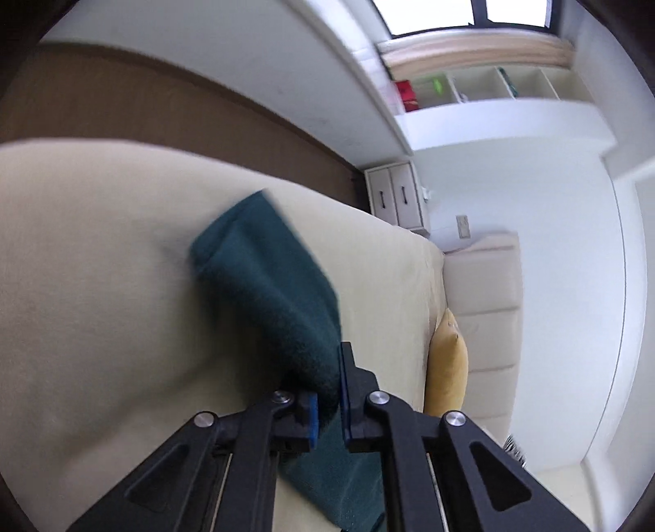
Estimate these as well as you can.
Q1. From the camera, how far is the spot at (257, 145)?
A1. About 80.7 centimeters

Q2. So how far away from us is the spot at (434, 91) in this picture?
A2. About 131.6 centimeters

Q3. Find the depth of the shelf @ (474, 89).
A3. About 121.9 centimeters

